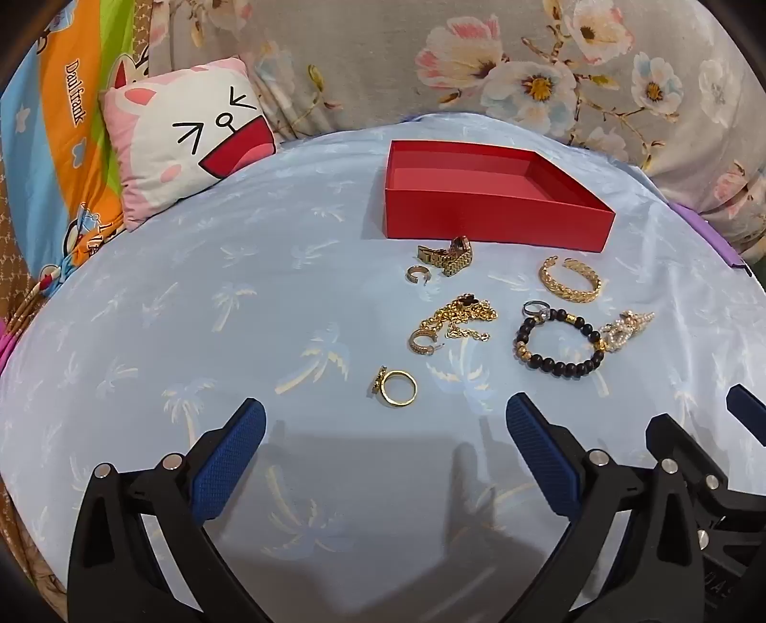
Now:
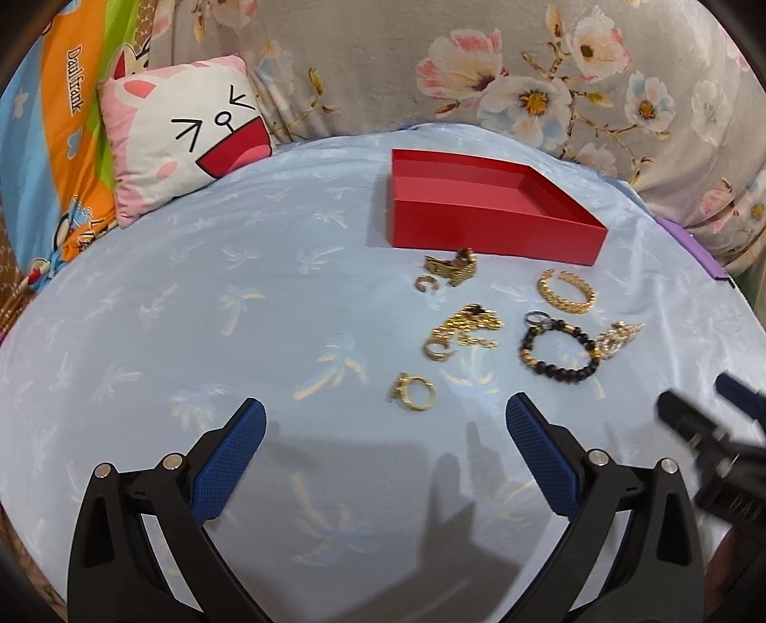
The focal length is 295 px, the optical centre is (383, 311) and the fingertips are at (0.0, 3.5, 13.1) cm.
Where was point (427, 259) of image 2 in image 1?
[420, 248]
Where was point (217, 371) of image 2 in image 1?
[208, 366]
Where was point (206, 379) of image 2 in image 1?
[197, 374]
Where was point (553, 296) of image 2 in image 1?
[555, 285]
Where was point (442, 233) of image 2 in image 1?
[439, 222]
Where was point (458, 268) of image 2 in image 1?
[453, 257]
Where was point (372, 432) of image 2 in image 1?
[349, 428]
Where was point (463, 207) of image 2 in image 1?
[460, 194]
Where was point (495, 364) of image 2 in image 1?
[486, 358]
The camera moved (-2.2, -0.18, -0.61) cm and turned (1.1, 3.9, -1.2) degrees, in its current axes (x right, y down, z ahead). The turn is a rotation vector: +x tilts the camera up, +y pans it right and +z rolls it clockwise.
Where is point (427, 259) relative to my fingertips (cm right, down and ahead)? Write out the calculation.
In image 1: (420, 248)
Lens distortion: small
With the camera's turn undone = (420, 248) rotated by (-1.1, -3.9, 1.2) degrees = (401, 255)
Disparity in x = 401 − 427 = -26 px
Pixels from centre = 401 − 383 = 18 px
Depth = (focal length × move right − pixels from centre × move ahead) ÷ disparity = (295 × (-2.2) − 18 × (-0.61)) ÷ (-26) = (-649 − (-10.98)) ÷ (-26) = -638.02 ÷ (-26) = 24.5 cm
Right of the camera = (x − centre x) × depth ÷ focal length = (427 − 383) × 24.5 ÷ 295 = 3.7 cm
Down from the camera = (y − centre y) × depth ÷ focal length = (259 − 311) × 24.5 ÷ 295 = -4.3 cm
Offset = (right, down, depth) − fingertips = (3.7, -4.3, 24.5) − (0.0, 3.5, 13.1) = (3.7, -7.8, 11.4) cm
Between the fingers? no
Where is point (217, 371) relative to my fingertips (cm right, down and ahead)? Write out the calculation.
In image 1: (208, 366)
Lens distortion: too large to triangulate
Depth by eye ≈ 16.6 cm
Right of the camera ≈ -10.7 cm
Down from the camera ≈ 3.9 cm
Offset = (right, down, depth) − fingertips = (-10.7, 3.9, 16.6) − (0.0, 3.5, 13.1) = (-10.7, 0.4, 3.5) cm
Between the fingers? no
